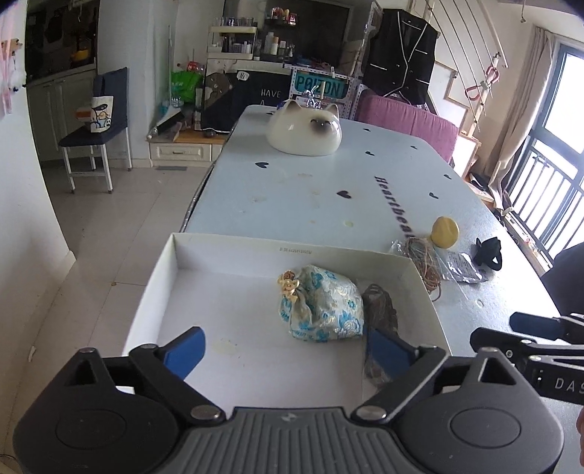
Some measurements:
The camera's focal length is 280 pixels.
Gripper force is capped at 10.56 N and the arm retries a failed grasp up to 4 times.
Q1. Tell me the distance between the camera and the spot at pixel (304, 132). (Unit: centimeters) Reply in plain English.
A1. Looks like 58.6 cm.

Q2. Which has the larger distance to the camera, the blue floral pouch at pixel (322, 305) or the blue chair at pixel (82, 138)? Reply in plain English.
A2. The blue chair, it's more distant.

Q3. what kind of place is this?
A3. Indoor room with a long table

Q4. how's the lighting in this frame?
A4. It's bright, with daylight coming in through the window on the right.

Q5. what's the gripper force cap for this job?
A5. The gripper force cap is 10.56 N.

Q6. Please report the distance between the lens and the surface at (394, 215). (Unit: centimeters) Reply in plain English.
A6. The surface at (394, 215) sits about 48.9 cm away.

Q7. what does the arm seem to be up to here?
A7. Probably picking or placing small items

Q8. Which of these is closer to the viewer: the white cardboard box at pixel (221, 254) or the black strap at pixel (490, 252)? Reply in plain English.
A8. That would be the white cardboard box.

